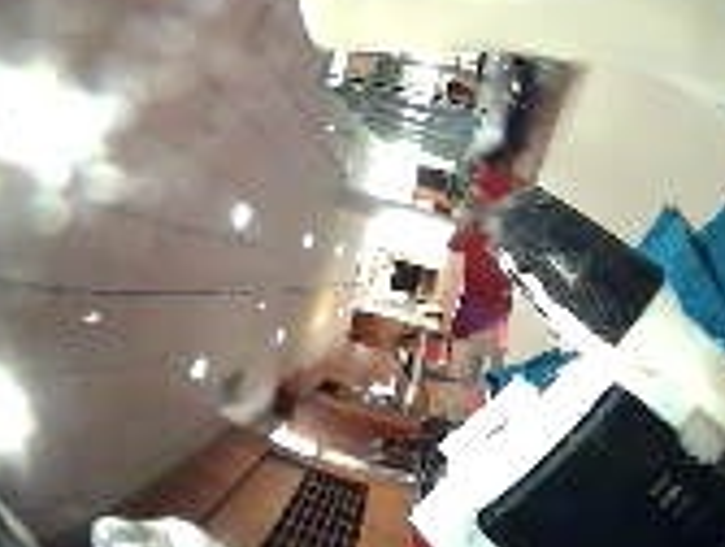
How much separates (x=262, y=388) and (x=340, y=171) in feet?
12.14

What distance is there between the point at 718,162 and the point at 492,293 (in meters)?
1.47

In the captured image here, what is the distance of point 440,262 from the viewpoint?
5612 mm

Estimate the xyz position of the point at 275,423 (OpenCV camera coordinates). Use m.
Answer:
(-1.515, 2.594, 5.704)

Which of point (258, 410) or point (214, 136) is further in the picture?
point (258, 410)

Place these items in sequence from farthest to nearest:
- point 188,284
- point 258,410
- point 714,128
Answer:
point 258,410 > point 188,284 > point 714,128

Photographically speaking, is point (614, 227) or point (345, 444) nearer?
point (614, 227)

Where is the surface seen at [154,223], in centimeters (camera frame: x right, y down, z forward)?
(-175.5, -30.6, 260.7)

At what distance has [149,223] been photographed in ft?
8.41

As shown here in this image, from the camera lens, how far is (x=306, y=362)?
6406 mm

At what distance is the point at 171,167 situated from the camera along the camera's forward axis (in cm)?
255.4

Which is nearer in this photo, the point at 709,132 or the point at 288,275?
the point at 709,132

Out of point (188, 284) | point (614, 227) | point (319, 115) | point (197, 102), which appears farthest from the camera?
point (319, 115)

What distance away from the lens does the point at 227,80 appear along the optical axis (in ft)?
8.70

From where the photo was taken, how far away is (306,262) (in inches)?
212.56

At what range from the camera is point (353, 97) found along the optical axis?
4.80m

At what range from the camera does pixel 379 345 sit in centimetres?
611.6

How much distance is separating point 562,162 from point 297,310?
5.37 metres

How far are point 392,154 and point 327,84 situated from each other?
178.7 centimetres

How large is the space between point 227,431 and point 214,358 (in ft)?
4.73

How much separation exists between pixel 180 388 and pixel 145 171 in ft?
7.65

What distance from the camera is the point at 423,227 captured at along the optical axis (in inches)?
219.26

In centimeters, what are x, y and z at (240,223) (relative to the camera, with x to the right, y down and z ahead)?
(-135.9, -49.5, 366.6)
